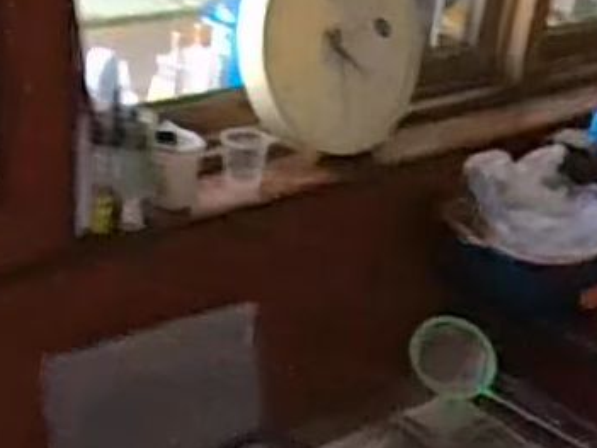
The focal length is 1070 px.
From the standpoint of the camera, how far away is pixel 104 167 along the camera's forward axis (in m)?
1.261

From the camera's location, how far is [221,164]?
1.429 m

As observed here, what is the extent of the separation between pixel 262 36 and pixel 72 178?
35.4 cm

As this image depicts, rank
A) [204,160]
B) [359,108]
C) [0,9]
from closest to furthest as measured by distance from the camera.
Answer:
[0,9] → [204,160] → [359,108]

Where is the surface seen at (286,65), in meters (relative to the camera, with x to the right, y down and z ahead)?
(-0.017, -0.213, 1.460)

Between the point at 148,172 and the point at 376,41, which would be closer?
the point at 148,172

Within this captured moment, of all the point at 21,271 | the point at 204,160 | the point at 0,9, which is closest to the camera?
the point at 0,9

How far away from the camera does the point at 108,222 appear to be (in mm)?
1283

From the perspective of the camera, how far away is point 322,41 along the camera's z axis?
1502 mm

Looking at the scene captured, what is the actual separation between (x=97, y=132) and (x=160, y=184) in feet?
0.406

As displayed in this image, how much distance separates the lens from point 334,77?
153.1 cm

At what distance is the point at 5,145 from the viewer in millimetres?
1158

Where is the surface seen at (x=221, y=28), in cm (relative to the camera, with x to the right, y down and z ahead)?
(-11.1, -28.2, 155.7)

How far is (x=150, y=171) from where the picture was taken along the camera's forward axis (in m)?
1.312

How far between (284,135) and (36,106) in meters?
0.420

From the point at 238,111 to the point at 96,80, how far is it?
0.832ft

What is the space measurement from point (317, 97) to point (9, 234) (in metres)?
0.509

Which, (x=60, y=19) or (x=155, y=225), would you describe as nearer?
(x=60, y=19)

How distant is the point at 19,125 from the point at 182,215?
0.275m

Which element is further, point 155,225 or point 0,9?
point 155,225

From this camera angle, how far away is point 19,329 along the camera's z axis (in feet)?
4.099

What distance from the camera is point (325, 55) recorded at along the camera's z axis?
1.508 metres

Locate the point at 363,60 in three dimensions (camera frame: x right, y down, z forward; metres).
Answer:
(0.092, -0.235, 1.570)
